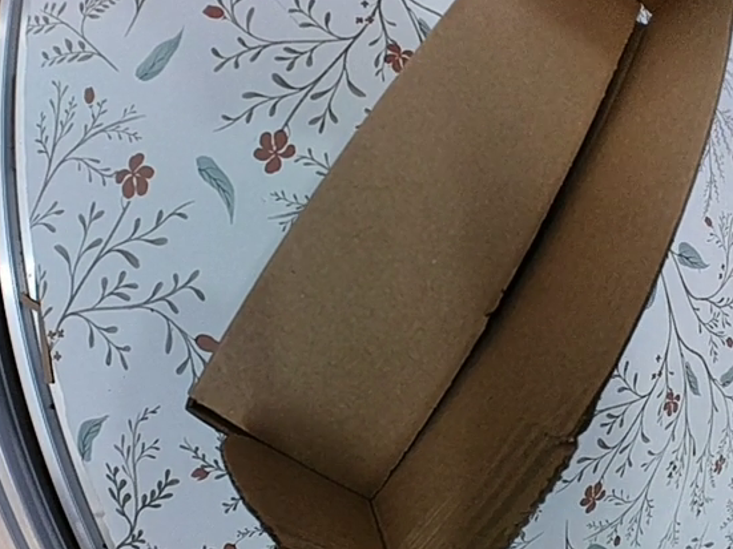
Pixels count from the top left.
Q: Looking at this photo, is the spot at x=508, y=379 or the spot at x=406, y=31 farther from where the picture was taken?
A: The spot at x=406, y=31.
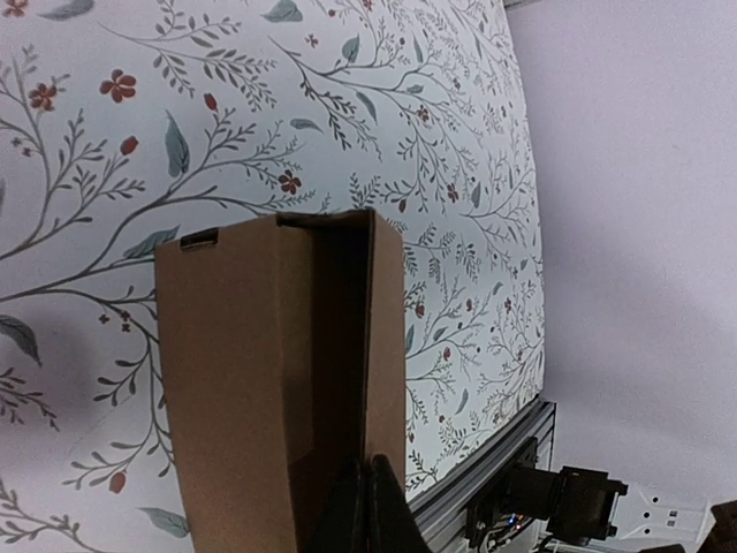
Q: Looking at this photo, is the spot at x=605, y=274 or the spot at x=152, y=66 farther from where the picture was taken?
A: The spot at x=605, y=274.
